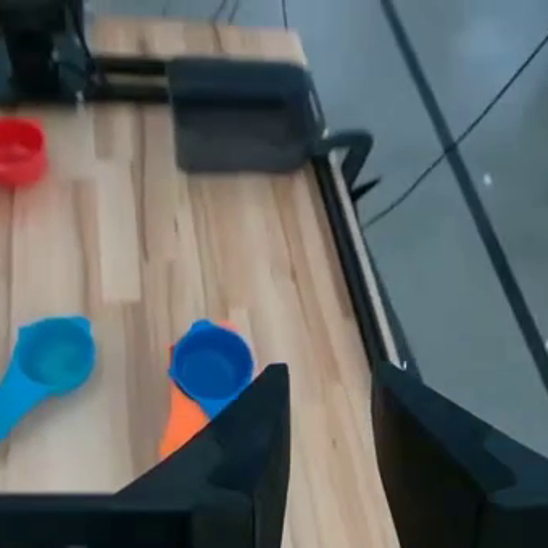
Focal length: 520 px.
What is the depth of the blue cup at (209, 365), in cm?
52.0
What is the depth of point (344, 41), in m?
2.344
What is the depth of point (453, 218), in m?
1.968
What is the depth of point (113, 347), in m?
0.557
